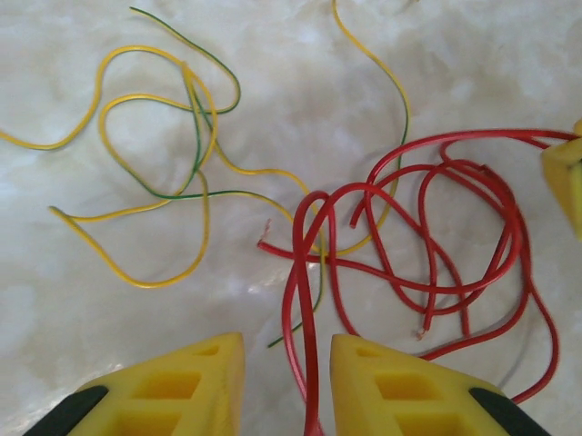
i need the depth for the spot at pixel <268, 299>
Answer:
157 mm
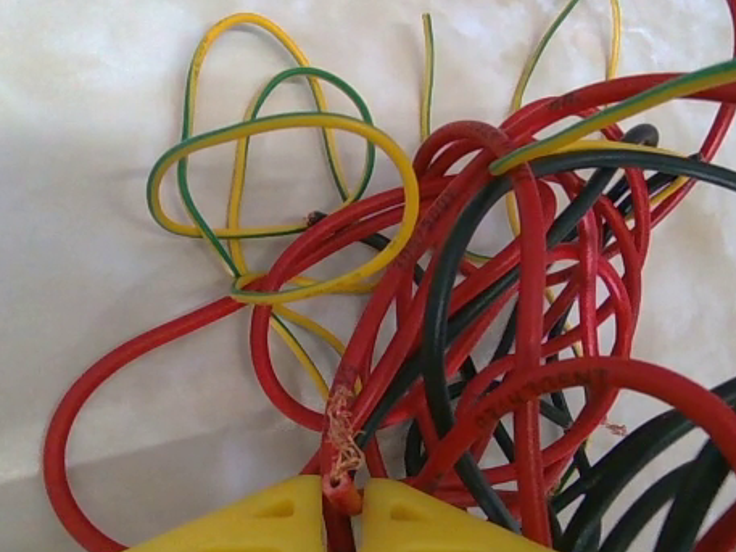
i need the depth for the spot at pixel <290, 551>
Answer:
70 mm
